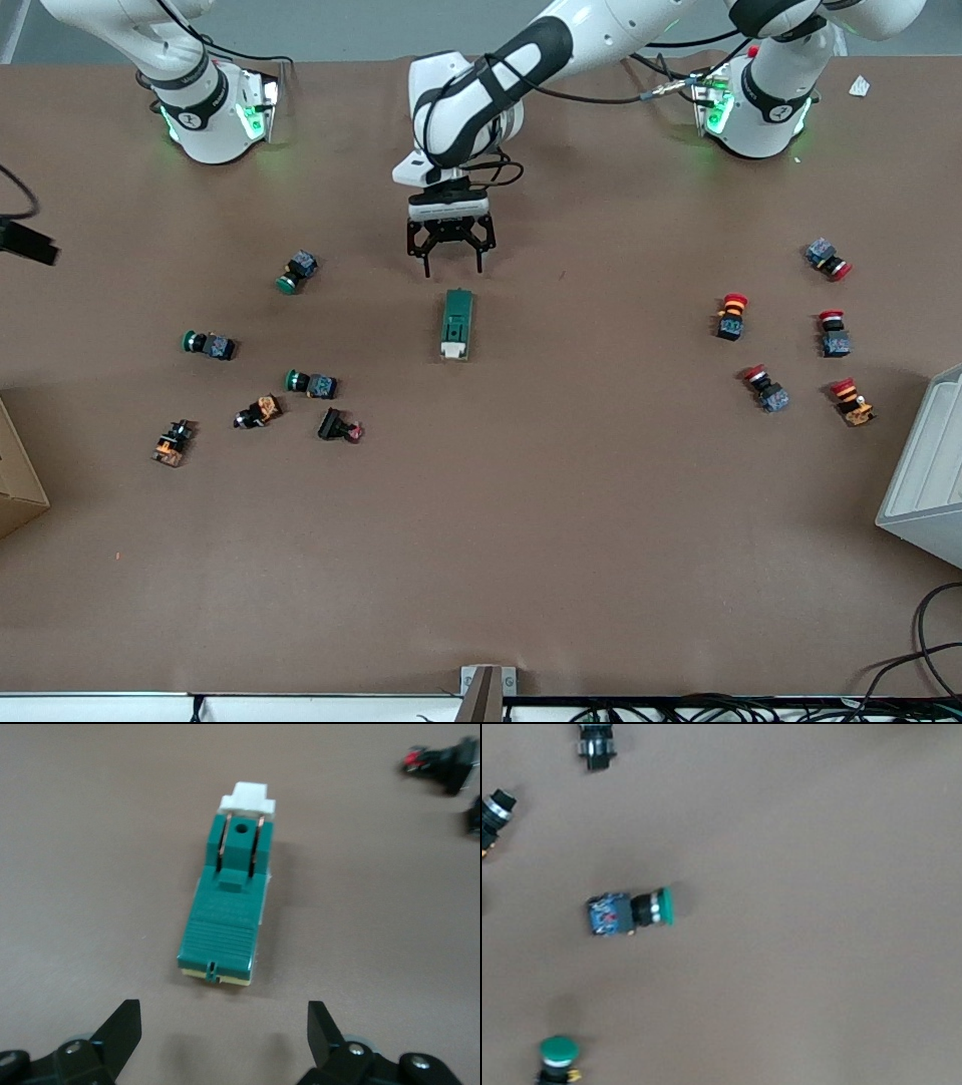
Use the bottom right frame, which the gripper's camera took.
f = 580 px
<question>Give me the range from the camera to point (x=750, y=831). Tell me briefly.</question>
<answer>Roughly 56.5 cm.</answer>
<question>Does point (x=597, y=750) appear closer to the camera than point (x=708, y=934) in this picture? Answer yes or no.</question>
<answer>Yes.</answer>
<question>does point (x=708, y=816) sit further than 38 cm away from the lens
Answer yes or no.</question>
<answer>Yes.</answer>
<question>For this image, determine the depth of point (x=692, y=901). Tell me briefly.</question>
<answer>It's 57.4 cm away.</answer>
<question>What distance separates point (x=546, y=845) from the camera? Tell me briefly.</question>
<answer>That's 53.5 cm.</answer>
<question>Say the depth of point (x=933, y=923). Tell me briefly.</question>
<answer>Looks like 62.4 cm.</answer>
